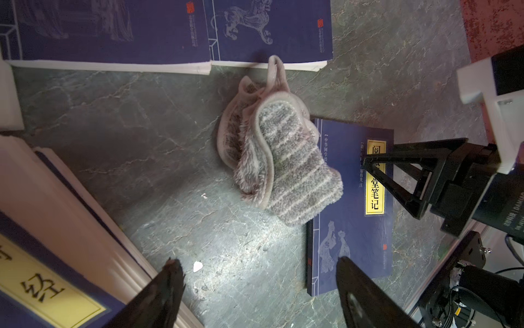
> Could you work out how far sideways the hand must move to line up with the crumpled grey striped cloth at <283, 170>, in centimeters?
1.8 cm right
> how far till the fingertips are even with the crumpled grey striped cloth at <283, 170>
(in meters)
0.066 m
